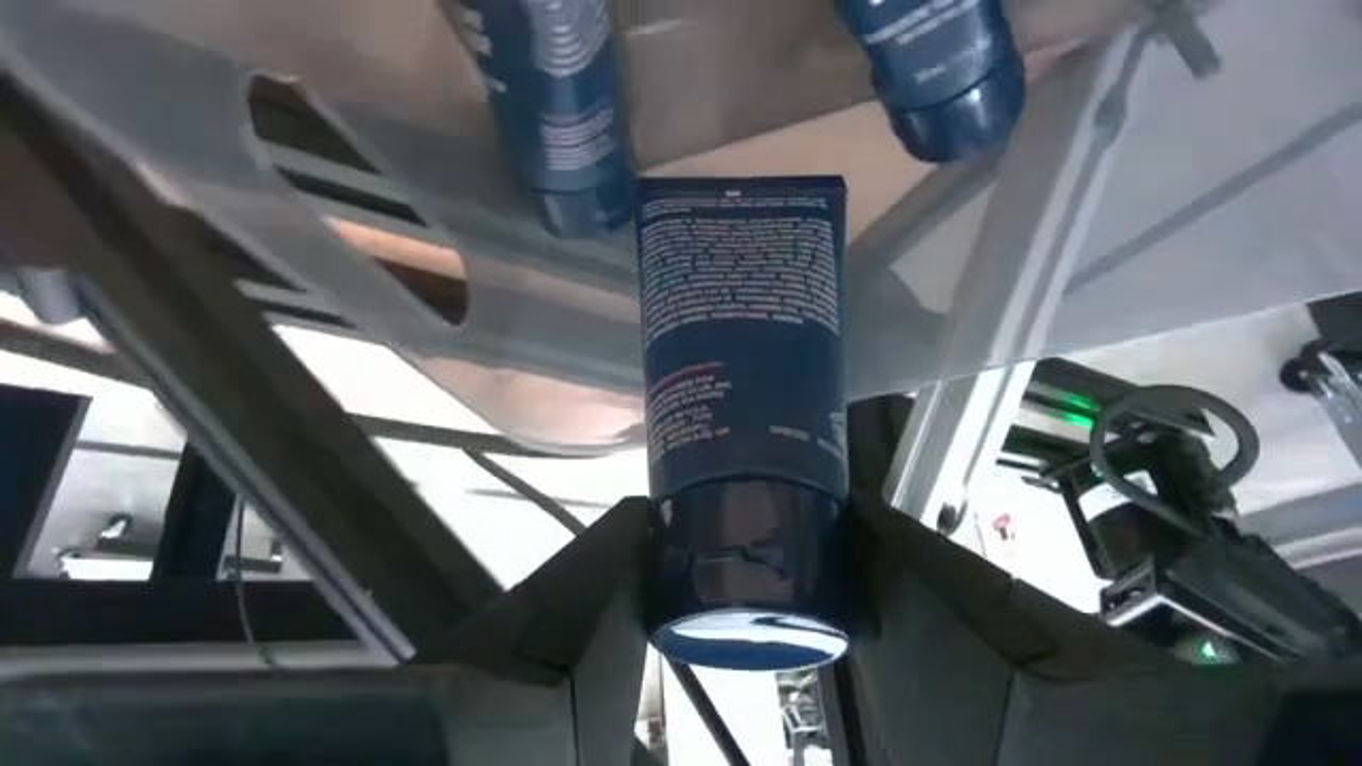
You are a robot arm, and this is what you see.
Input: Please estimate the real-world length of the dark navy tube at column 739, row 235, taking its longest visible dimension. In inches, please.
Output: 3.0 in or so.
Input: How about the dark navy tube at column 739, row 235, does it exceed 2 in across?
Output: No
